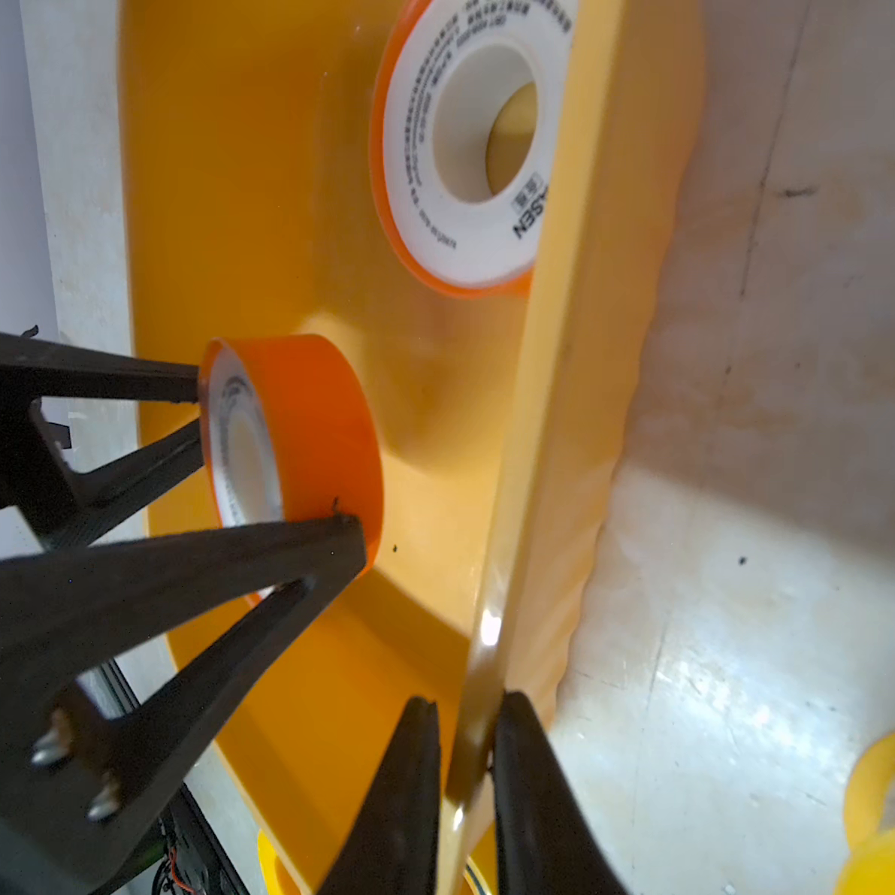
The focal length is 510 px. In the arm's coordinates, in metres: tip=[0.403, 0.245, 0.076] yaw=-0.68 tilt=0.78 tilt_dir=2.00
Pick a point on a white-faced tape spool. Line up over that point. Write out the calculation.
White-faced tape spool: pixel (479, 48)
Where the gripper would land: (469, 725)
Offset right in the image ≈ -0.030 m
Offset up in the image ≈ 0.133 m
Image right, in the arm's axes = (cos(yaw), sin(yaw)) = (cos(-0.68), sin(-0.68)) = (0.778, -0.629)
Image up, in the arm's axes = (-sin(yaw), cos(yaw)) = (0.629, 0.778)
Move = offset right × image right + offset up × image up = -0.030 × (0.778, -0.629) + 0.133 × (0.629, 0.778) = (0.060, 0.122) m
New position = tip + move = (0.403, 0.245) + (0.060, 0.122) = (0.463, 0.367) m
Distance to move = √(0.060² + 0.122²) = 0.136 m
Already lined up (within 0.02 m)? 0.136 ≥ 0.02, so no
